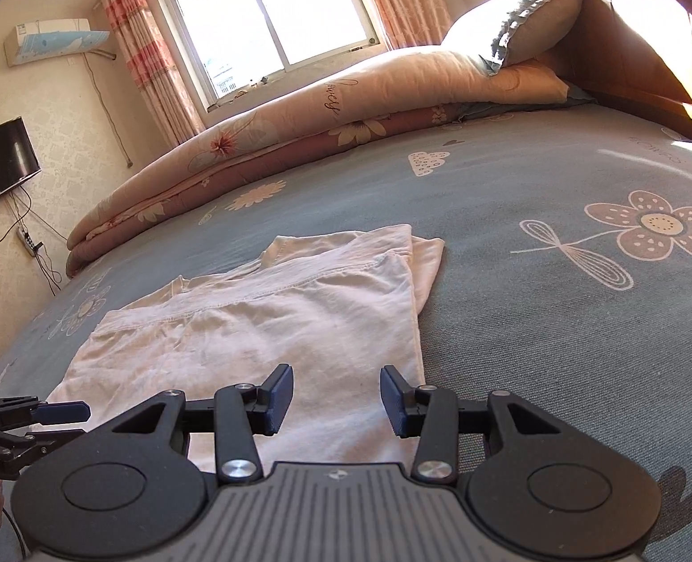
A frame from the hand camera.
> What's the spatial distance between the spot at pixel (92, 421) and the curtain near (140, 57), in inches?
Around 111.9 in
> What's the spatial distance between the spot at pixel (199, 85) and the spot at pixel (449, 169), in inches?
Around 101.6 in
> What's the spatial distance between the spot at pixel (551, 508) and the spot at pixel (348, 336), in inches?
Around 6.9 in
> What's the spatial distance between the spot at pixel (524, 278) and the spot at pixel (186, 369), in inches?
Around 11.0 in
> Depth check: which is nearer the camera, the curtain near (140, 57) or the spot at pixel (92, 421)?
The spot at pixel (92, 421)
